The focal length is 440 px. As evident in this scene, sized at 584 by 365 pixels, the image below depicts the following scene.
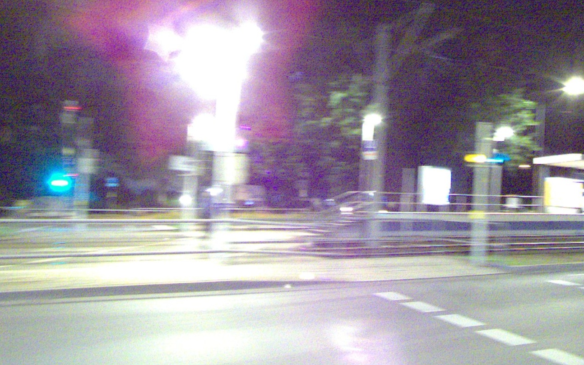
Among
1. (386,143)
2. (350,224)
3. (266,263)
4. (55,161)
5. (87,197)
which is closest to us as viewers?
(266,263)

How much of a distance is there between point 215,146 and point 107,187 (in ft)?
109

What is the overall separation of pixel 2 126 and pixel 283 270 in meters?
37.5

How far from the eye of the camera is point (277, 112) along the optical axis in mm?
36984

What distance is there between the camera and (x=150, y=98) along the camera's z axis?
36.1 meters

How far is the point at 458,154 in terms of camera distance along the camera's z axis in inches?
1533

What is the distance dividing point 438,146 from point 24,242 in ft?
102

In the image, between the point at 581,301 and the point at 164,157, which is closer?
the point at 581,301

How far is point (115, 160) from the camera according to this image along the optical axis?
37379 millimetres

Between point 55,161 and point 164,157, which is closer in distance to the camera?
point 55,161

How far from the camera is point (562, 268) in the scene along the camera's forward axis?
9.73 metres

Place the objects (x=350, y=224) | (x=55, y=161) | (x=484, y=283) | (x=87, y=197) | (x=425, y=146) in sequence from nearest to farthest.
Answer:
1. (x=484, y=283)
2. (x=350, y=224)
3. (x=55, y=161)
4. (x=425, y=146)
5. (x=87, y=197)

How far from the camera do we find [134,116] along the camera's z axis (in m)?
36.0

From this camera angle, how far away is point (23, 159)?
3256 cm

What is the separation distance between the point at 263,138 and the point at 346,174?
7.22 metres

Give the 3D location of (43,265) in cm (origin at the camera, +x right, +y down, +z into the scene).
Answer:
(-466, 149, 818)

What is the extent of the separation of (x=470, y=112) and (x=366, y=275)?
30549 mm

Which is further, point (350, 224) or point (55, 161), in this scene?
point (55, 161)

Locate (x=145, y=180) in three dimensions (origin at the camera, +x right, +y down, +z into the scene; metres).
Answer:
(-14.69, -0.22, 44.31)

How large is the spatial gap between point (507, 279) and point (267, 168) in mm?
30475

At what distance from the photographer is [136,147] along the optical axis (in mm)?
35261

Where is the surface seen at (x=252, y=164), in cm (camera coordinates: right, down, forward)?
(-327, -137, 3626)

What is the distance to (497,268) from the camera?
9.38m
